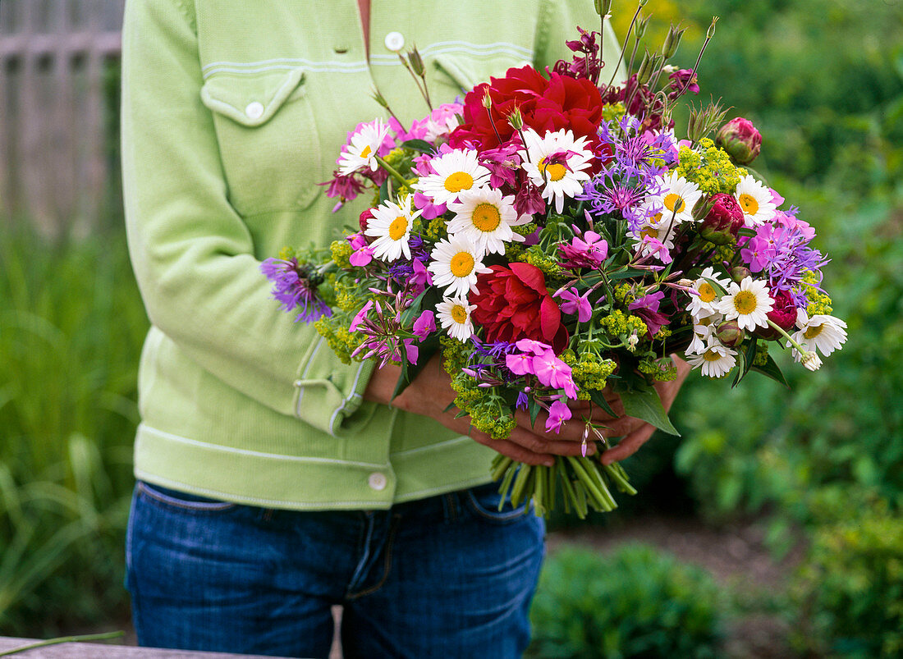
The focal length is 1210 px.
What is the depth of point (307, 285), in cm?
107.4
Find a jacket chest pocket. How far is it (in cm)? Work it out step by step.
Location: (265, 139)
Endpoints: (245, 72), (286, 208)
Apparent size = √((286 - 245)² + (208 - 72)²) = 142 px
Actual size ≈ 13.3 cm
Distance = focal length · actual size / apparent size = 1210 · 13.3 / 142 = 113.3 cm
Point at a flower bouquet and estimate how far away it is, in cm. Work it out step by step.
Location: (566, 255)
Endpoints: (268, 260), (822, 260)
Apparent size = 822 - 268 = 554 px
Actual size ≈ 44.5 cm
Distance = focal length · actual size / apparent size = 1210 · 44.5 / 554 = 97.2 cm
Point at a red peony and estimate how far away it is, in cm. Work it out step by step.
Location: (532, 106)
Endpoints: (452, 131), (601, 98)
Apparent size = √((601 - 452)² + (131 - 98)²) = 153 px
Actual size ≈ 12.3 cm
Distance = focal length · actual size / apparent size = 1210 · 12.3 / 153 = 97.3 cm
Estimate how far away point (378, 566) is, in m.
1.213
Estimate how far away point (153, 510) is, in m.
1.200
